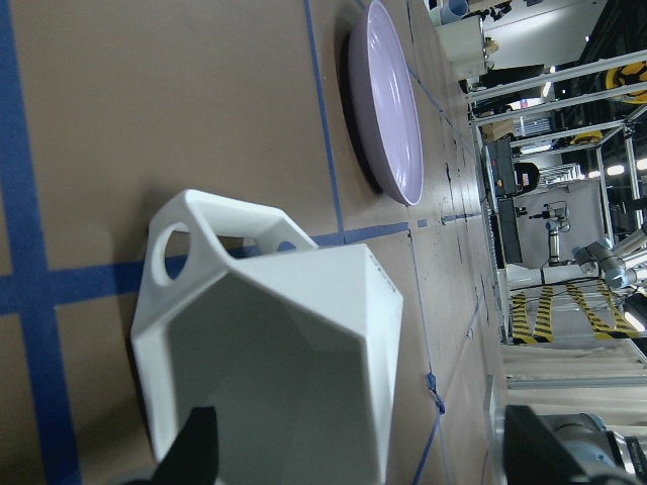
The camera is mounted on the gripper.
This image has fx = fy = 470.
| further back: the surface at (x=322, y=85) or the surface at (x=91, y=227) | the surface at (x=322, y=85) |
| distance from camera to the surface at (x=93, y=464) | 13 centimeters |
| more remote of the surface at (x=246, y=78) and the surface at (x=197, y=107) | the surface at (x=246, y=78) |
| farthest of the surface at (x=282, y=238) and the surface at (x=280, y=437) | the surface at (x=282, y=238) |
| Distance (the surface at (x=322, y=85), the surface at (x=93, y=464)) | 29 centimeters |
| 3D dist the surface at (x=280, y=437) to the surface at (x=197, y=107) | 14 centimeters |
